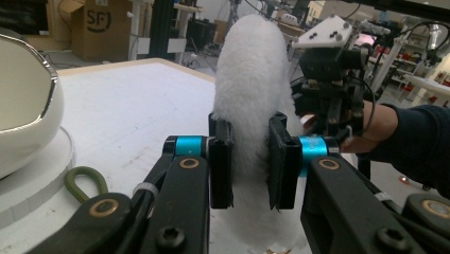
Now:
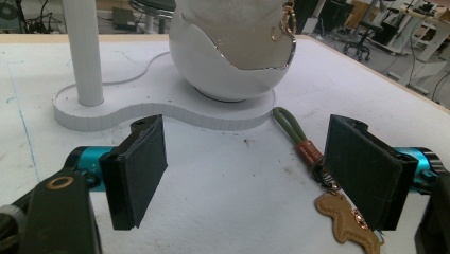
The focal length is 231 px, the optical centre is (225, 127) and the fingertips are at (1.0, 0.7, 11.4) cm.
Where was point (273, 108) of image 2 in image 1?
[65, 172]
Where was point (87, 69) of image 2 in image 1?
out of view
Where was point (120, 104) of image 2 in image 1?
out of view
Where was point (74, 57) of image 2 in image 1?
out of view
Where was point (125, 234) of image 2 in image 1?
out of view
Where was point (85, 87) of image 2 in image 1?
out of view
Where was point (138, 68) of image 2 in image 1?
out of view
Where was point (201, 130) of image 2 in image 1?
out of view
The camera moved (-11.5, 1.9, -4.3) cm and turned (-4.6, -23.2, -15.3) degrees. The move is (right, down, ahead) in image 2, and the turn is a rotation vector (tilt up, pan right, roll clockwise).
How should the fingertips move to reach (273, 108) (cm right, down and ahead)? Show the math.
In image 1: (65, 172)
Lens distortion: small
With the camera's turn undone = (65, 172) rotated by (4.6, 23.2, 15.3) degrees = (175, 122)
Disparity in x = 175 - 273 = -98 px
Pixels from centre = 175 - 225 = -50 px
Depth = (focal length · move right - pixels from centre · move ahead) / disparity = (231 · (-11.5) - (-50) · (-4.3)) / (-98) = (-2656.5 - 215) / (-98) = -2871.5 / (-98) = 29.3 cm
Right of the camera = (x - centre x) · depth / focal length = (273 - 225) · 29.3 / 231 = 6.1 cm
Down from the camera = (y - centre y) · depth / focal length = (108 - 127) · 29.3 / 231 = -2.4 cm
Offset = (right, down, depth) - fingertips = (6.1, -2.4, 29.3) - (1.0, 0.7, 11.4) = (5.1, -3.1, 17.9) cm
If I closed now, would that point be between the fingertips? no
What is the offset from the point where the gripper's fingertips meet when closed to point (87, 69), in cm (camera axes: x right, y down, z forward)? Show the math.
In image 1: out of view, so can't triangulate
Depth ≈ 18.5 cm
Right of the camera = (x - centre x) · depth / focal length = (87 - 225) · 18.5 / 231 = -11.1 cm
Down from the camera = (y - centre y) · depth / focal length = (69 - 127) · 18.5 / 231 = -4.6 cm
Offset = (right, down, depth) - fingertips = (-11.1, -4.6, 18.5) - (1.0, 0.7, 11.4) = (-12.1, -5.3, 7.1) cm
If I closed now, would that point be between the fingertips? no
